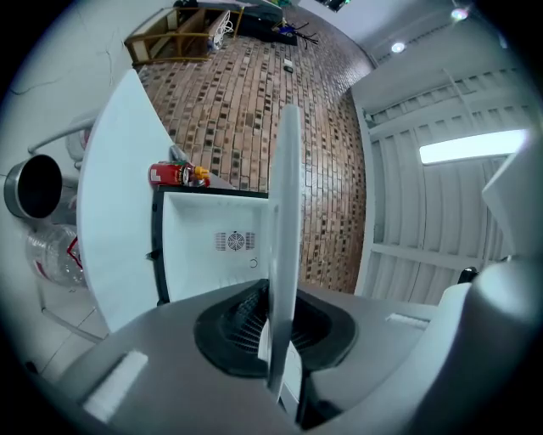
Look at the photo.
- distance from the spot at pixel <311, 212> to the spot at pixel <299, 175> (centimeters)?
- 96.3 centimeters.
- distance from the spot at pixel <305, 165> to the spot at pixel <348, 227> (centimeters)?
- 75.4 centimeters.
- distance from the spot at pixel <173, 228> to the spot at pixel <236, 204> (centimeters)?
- 26.9 centimeters.
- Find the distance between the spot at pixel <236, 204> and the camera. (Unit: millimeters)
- 543 millimeters.
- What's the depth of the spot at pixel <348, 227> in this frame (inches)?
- 46.1 inches.
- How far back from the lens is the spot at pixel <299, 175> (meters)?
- 0.063 meters.
